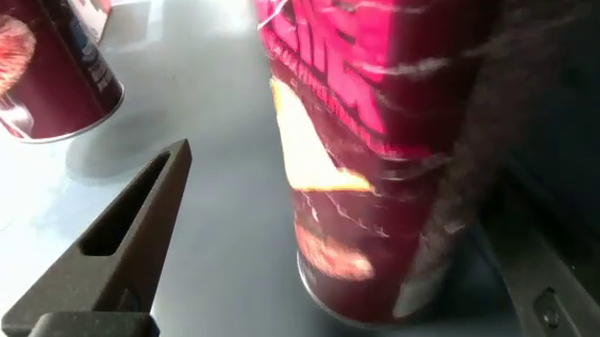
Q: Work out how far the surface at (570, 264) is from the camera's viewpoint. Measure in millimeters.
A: I'd estimate 73 mm.
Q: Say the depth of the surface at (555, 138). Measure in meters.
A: It's 0.198 m away.
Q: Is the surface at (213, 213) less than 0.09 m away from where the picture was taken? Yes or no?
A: No.
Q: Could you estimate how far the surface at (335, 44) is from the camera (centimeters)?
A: Approximately 6.0 cm.
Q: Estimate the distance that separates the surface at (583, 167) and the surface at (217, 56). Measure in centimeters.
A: Around 28.7 cm, point to point.
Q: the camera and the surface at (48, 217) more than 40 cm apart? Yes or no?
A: No.
